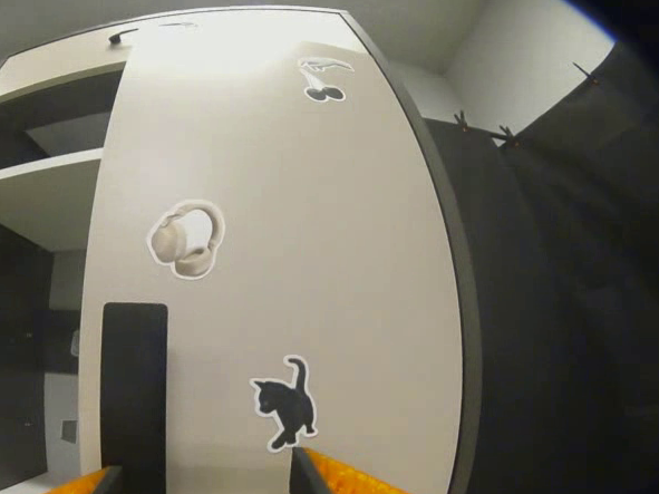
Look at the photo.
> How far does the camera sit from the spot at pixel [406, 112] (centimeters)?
Approximately 31.0 cm.
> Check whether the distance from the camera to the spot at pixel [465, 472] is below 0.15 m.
no
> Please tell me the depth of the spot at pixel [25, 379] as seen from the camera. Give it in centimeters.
34.6 cm.
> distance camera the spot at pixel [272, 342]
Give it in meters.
Its depth is about 0.185 m.
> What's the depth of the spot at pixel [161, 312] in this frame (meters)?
Close to 0.141 m.
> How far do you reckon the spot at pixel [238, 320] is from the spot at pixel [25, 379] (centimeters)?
I'd say 45.4 cm.
